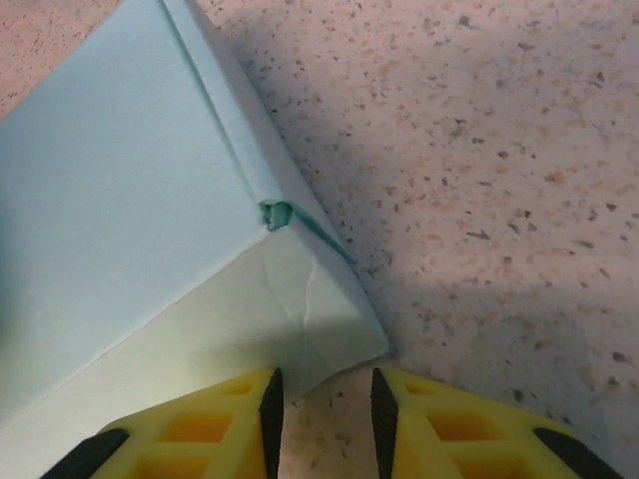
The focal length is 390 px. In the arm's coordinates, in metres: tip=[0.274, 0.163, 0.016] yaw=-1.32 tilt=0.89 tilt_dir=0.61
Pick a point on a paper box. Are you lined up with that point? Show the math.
Paper box: pixel (174, 258)
Spot straight below the gripper: (340, 388)
Offset right in the image ≈ -0.016 m
Offset up in the image ≈ 0.025 m
Image right, in the arm's axes = (cos(yaw), sin(yaw)) = (cos(-1.32), sin(-1.32)) = (0.248, -0.969)
Image up, in the arm's axes = (-sin(yaw), cos(yaw)) = (0.969, 0.248)
Move = offset right * image right + offset up * image up = -0.016 * (0.248, -0.969) + 0.025 * (0.969, 0.248) = (0.020, 0.022) m
Goal = tip + move = (0.274, 0.163) + (0.020, 0.022) = (0.294, 0.185) m
Distance to move = sqrt(0.020^2 + 0.022^2) = 0.030 m
Lined up (within 0.02 m)? 0.030 >= 0.02, so no
